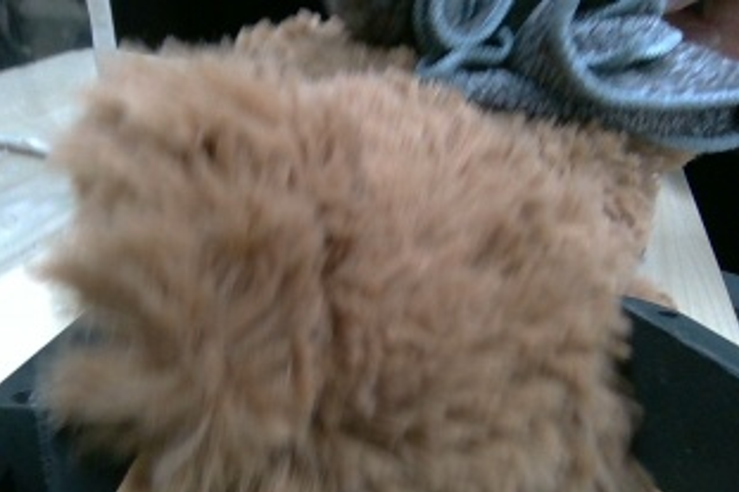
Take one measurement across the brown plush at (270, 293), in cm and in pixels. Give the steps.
True span ≈ 8.6 cm
Edges: (74, 293), (621, 293)
Span in the image = 621 - 74 = 547 px
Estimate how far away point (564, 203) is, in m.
0.091
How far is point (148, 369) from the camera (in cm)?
6.7
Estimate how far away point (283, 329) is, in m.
0.069
